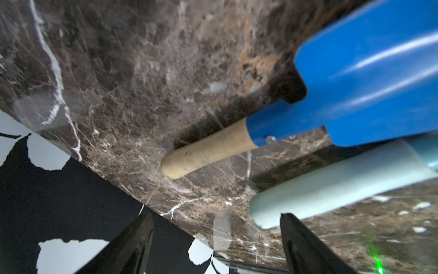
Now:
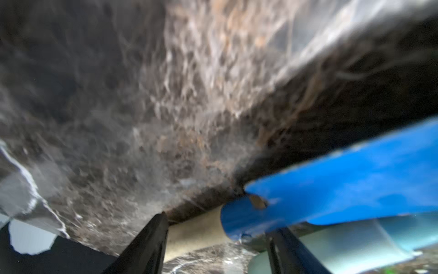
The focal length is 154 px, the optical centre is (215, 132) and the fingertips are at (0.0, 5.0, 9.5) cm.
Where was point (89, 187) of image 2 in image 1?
[115, 91]
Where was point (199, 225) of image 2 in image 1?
[220, 134]
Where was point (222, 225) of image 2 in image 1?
[247, 128]
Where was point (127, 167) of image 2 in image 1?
[160, 61]
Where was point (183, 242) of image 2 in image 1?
[200, 152]
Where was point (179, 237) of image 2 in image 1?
[197, 148]
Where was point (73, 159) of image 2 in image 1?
[107, 48]
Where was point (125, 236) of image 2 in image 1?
[135, 162]
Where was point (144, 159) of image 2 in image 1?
[181, 50]
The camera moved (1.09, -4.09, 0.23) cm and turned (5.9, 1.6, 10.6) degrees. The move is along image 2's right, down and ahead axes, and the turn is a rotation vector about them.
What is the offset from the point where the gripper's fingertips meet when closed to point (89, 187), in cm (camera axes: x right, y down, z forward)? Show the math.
Match in image 1: (115, 91)
Lens distortion: small, but non-square pixels can throw off triangulation
Estimated depth ≈ 11.3 cm
Right of the camera ≈ -9.2 cm
Down from the camera ≈ 3.8 cm
Offset = (right, down, depth) - fingertips = (-9.2, 3.8, 11.3) - (0.0, 5.0, 9.5) = (-9.2, -1.2, 1.8) cm
Between the fingers? no
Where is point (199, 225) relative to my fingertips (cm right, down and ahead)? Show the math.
Match in image 1: (220, 134)
Lens distortion: small
Corrected for the turn = (220, 134) rotated by (-5.9, -1.6, -10.6) degrees = (217, 149)
Shift in y = 149 - 225 = -76 px
Pixels from centre = 149 - 132 = 17 px
Depth = (focal length * move down - pixels from centre * move ahead) / shift = (154 * (-4.09) - 17 * 0.23) / (-76) = (-629.86 - 3.91) / (-76) = -633.77 / (-76) = 8.3 cm
Right of the camera ≈ -0.8 cm
Down from the camera ≈ 4.7 cm
Offset = (right, down, depth) - fingertips = (-0.8, 4.7, 8.3) - (0.0, 5.0, 9.5) = (-0.8, -0.3, -1.2) cm
Between the fingers? yes
